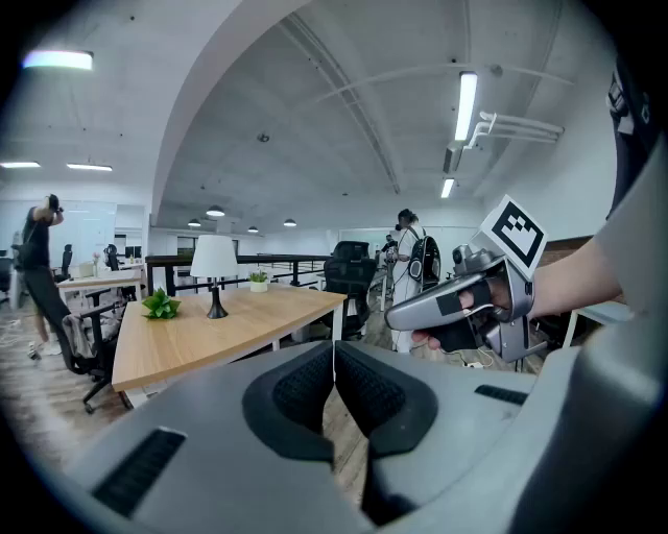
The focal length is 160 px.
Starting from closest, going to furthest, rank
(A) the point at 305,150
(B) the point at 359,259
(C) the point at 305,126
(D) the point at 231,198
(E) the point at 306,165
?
1. (B) the point at 359,259
2. (C) the point at 305,126
3. (A) the point at 305,150
4. (E) the point at 306,165
5. (D) the point at 231,198

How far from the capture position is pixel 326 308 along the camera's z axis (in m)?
0.95

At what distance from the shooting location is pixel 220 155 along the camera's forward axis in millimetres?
3170

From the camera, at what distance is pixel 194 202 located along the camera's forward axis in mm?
5392

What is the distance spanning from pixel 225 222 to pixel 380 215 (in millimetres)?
7209

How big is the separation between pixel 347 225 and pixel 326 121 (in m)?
4.29

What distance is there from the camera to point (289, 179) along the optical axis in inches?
195.99

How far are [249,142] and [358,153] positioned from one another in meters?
2.71

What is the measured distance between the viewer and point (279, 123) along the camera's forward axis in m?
2.52

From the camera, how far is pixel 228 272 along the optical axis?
2.002ft

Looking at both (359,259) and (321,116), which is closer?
(359,259)

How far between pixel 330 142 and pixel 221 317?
4100mm

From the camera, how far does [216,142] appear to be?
2.66 m

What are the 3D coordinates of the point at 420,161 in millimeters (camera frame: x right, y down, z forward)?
(2306, -2754, 3489)

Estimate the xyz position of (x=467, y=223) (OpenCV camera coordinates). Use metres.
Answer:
(4.728, -1.437, 4.565)

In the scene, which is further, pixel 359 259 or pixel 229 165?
pixel 229 165

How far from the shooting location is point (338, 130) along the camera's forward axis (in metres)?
2.82

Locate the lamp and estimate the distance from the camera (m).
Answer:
[215, 269], 0.569 m
